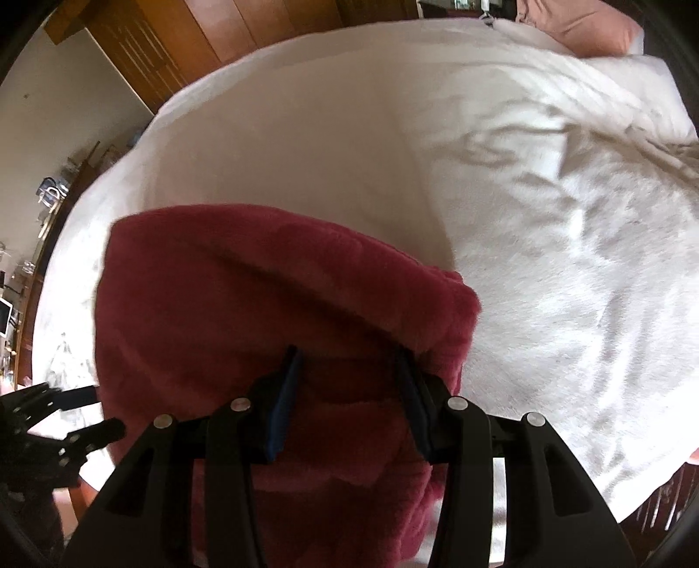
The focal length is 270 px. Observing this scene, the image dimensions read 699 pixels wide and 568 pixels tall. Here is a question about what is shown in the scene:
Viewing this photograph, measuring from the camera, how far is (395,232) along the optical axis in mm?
239

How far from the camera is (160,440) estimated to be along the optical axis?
6.0 centimetres

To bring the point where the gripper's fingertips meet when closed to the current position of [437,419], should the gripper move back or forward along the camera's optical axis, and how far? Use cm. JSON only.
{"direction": "back", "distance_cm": 5.0}

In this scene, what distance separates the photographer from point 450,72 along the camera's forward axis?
0.29 meters

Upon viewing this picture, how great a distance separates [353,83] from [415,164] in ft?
0.69

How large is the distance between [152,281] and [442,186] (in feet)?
0.86

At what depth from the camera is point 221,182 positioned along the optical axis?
0.31 metres

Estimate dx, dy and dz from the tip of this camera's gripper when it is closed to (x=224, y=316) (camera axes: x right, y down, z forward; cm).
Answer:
(-6.6, -2.1, 0.2)

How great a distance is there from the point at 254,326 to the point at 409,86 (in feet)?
1.23

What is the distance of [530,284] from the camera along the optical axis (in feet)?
0.60

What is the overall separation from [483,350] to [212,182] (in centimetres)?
36.8

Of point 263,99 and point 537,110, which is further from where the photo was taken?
point 263,99

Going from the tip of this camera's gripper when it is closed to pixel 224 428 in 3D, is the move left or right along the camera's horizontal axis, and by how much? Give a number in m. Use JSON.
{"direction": "left", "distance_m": 0.039}

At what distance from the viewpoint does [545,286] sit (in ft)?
0.58

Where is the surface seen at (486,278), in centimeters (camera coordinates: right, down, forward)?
(11.7, -0.7, 20.6)

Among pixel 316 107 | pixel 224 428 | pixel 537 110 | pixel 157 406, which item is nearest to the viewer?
pixel 224 428

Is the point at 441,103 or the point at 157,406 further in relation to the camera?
the point at 441,103

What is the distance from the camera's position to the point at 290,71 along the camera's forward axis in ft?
1.28

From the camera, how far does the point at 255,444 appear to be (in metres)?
0.07

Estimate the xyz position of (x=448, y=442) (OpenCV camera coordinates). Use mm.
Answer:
(31, 48, 69)

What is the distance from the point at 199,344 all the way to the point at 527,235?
0.857 feet

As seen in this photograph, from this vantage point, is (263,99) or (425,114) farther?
(263,99)

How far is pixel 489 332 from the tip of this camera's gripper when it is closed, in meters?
0.13

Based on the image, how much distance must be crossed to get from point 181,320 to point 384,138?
0.911 ft

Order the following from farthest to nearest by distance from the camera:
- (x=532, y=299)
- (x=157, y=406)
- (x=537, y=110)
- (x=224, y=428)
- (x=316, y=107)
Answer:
(x=316, y=107)
(x=537, y=110)
(x=532, y=299)
(x=157, y=406)
(x=224, y=428)

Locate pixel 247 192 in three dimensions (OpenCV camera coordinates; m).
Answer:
(-0.117, -0.111, 0.290)

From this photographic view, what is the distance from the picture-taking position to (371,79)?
32.4 cm
